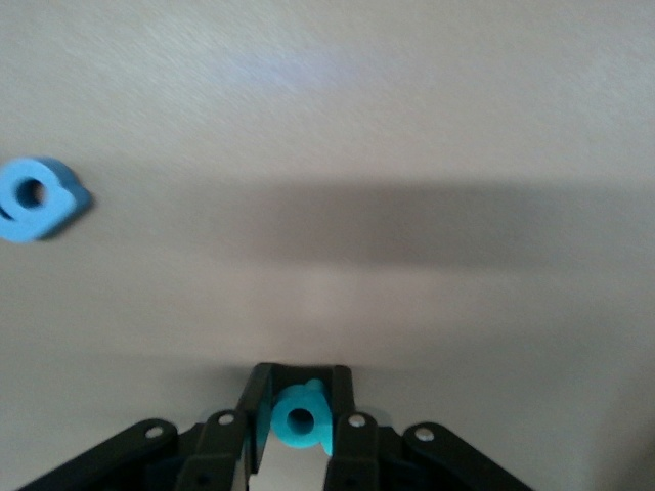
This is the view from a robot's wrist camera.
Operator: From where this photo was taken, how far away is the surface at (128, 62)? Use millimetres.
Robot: 129
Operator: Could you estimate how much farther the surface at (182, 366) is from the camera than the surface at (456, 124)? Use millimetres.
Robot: 25
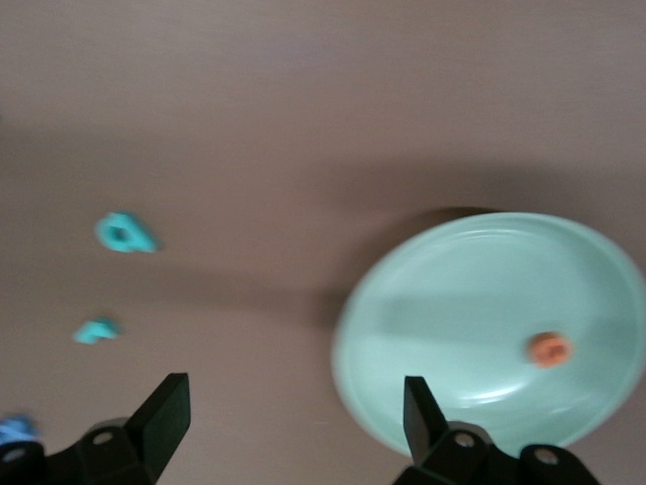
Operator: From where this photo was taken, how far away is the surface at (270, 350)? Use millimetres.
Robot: 295
